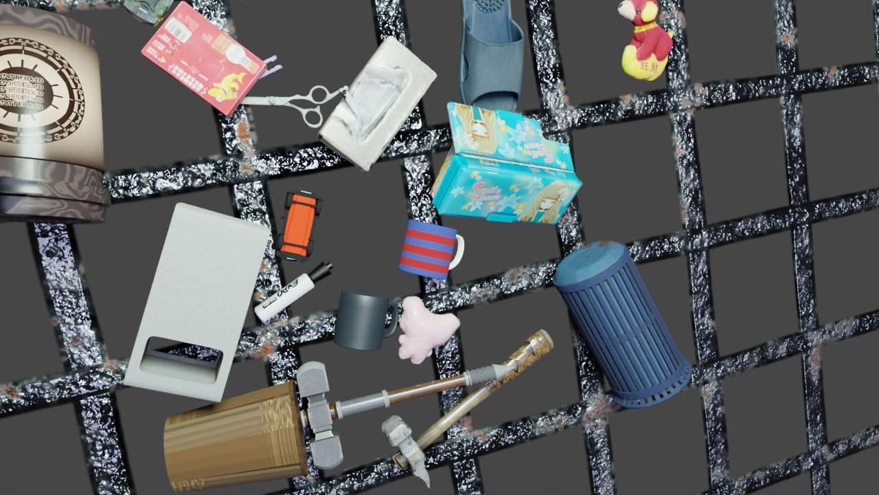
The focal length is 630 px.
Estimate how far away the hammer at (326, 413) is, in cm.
93.5
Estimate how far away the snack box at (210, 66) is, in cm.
84.1
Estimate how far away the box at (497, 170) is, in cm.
94.9
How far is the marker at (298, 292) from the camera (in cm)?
91.0
